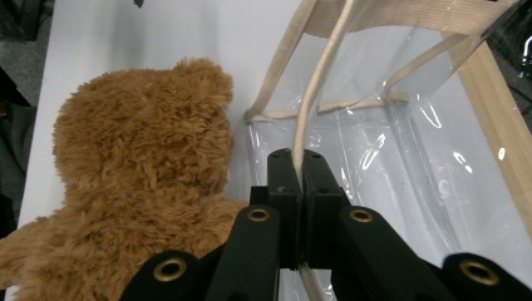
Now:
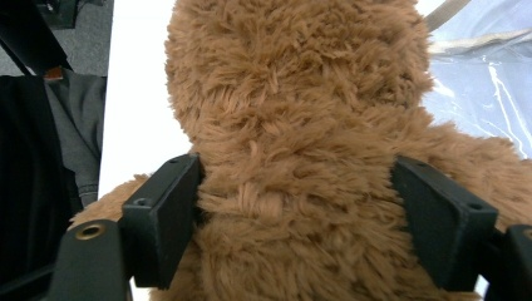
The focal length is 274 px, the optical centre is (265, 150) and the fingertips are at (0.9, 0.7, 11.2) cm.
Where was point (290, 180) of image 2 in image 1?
[92, 238]
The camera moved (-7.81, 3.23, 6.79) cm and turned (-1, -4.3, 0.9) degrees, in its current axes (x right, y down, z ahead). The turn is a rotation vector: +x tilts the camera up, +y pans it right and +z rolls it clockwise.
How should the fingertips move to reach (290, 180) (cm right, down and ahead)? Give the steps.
In image 1: (92, 238)
Lens distortion: small
Without the rotation = (92, 238) rotated by (1, 4.3, -0.9) degrees = (122, 232)
Parallax in x = 122 − 290 = -168 px
Pixels from centre = 122 − 265 = -143 px
Depth = (focal length × move right − pixels from centre × move ahead) ÷ parallax = (274 × (-7.81) − (-143) × 6.79) ÷ (-168) = (-2139.94 − (-970.97)) ÷ (-168) = -1168.97 ÷ (-168) = 7.0 cm
Right of the camera = (x − centre x) × depth ÷ focal length = (290 − 265) × 7.0 ÷ 274 = 0.6 cm
Down from the camera = (y − centre y) × depth ÷ focal length = (180 − 150) × 7.0 ÷ 274 = 0.8 cm
Offset = (right, down, depth) − fingertips = (0.6, 0.8, 7.0) − (0.9, 0.7, 11.2) = (-0.3, 0.1, -4.2) cm
Between the fingers? maybe
